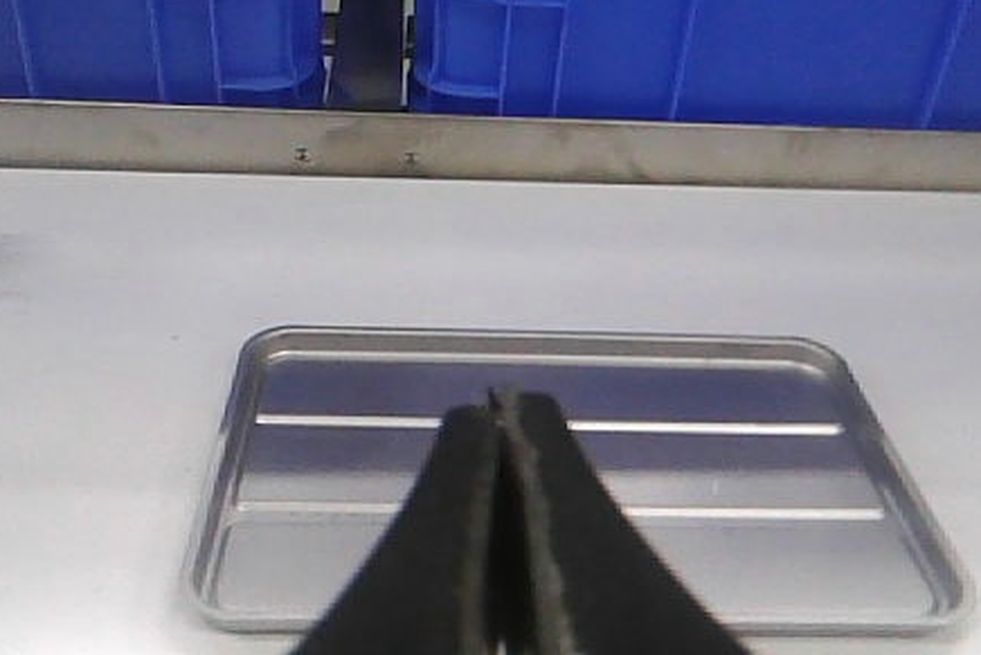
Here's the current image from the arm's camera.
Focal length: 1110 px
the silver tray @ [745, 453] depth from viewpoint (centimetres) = 40.3
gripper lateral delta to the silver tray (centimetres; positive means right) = +9.1
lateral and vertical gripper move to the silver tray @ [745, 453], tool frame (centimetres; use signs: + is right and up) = +9.1, -16.3
